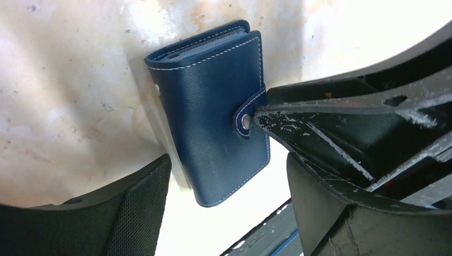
the card holder at pixel x=206, y=70 sideways correction (m)	left by 0.012
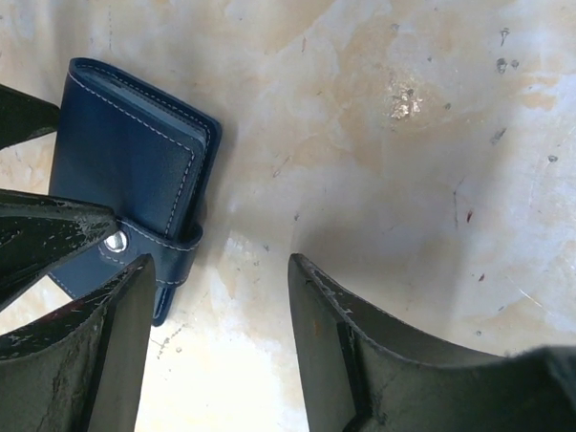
the card holder at pixel x=136, y=140 sideways correction (m)	left by 0.031
